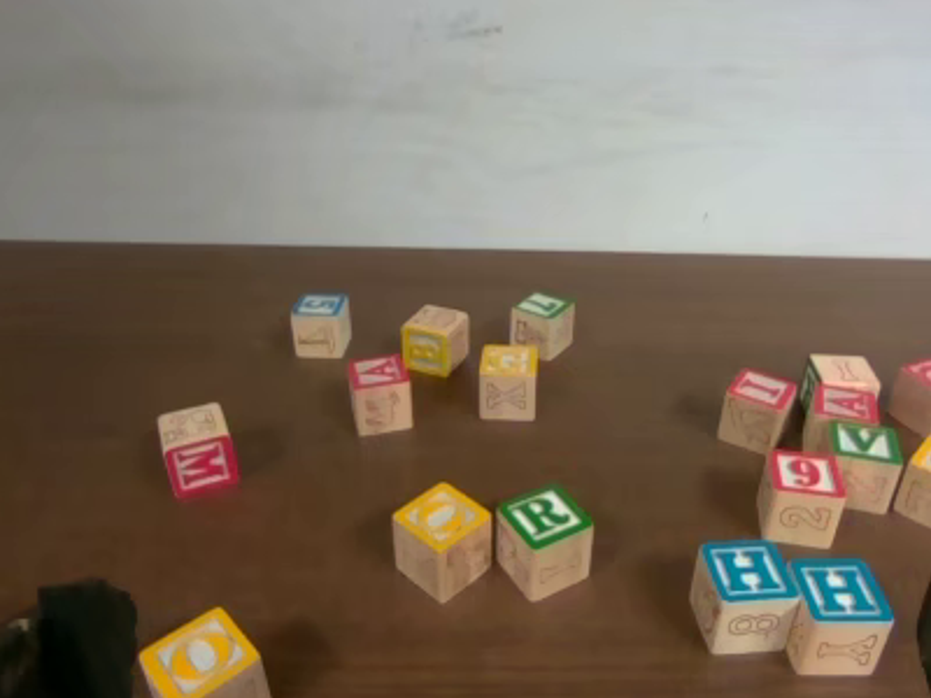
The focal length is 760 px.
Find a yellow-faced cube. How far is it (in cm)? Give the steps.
Position in the image: (443, 540)
Opposite edges: (404, 502), (480, 578)
Apparent size = sqrt((480 - 404)^2 + (578 - 502)^2) = 107 px
Actual size ≈ 4.6 cm
Distance = focal length * actual size / apparent size = 760 * 4.6 / 107 = 32.7 cm
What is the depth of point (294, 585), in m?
0.320
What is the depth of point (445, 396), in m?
0.444
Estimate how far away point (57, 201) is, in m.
0.628
